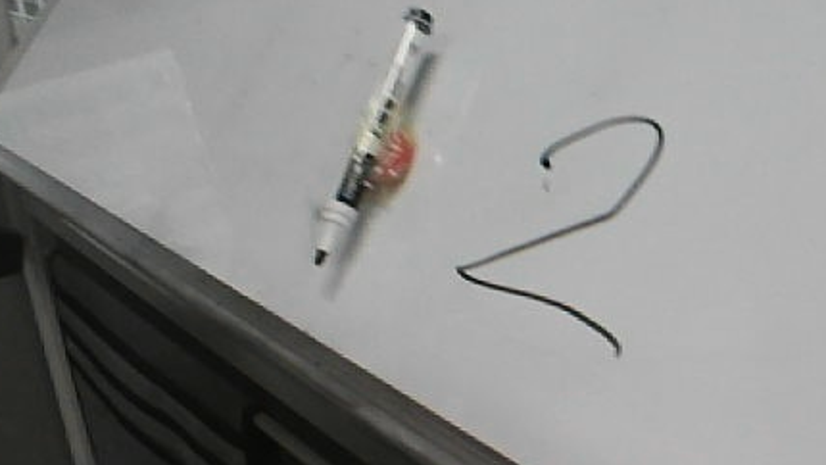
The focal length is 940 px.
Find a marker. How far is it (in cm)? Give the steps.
Position in the image: (339, 216)
Edges: (316, 264), (426, 10)
Span in pixels = √((426 - 316)² + (264 - 10)²) = 277 px
True span ≈ 13.6 cm
Depth = focal length × true span / span in pixels = 940 × 13.6 / 277 = 46.2 cm
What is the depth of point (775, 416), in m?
0.30
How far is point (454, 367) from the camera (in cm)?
39.1
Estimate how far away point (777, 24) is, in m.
0.36
